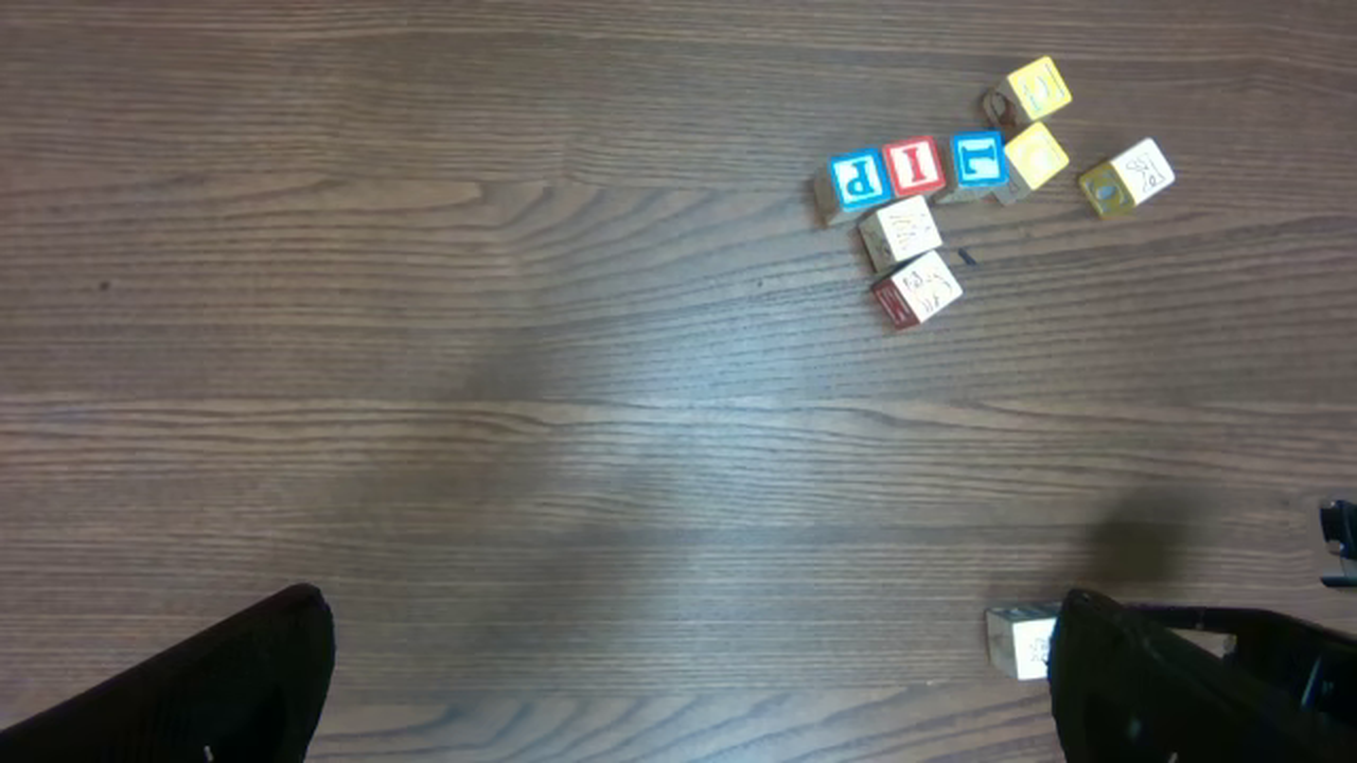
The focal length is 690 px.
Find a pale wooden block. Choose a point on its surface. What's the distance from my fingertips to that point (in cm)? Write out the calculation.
Where the fingertips would meet: at (673, 626), depth ≈ 9.5 cm
Pale wooden block: at (897, 229), depth ≈ 37.6 cm
Forward = object depth − fingertip depth = 37.6 − 9.5 = 28.1 cm
Right of the fingertips ≈ 12.0 cm
Down from the fingertips ≈ -11.8 cm
Distance = √(forward² + right² + down²) = √(28.1² + 12.0² + (-11.8)²) = 32.8 cm
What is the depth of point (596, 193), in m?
0.391
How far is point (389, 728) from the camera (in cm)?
36.2
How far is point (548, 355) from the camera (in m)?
0.382
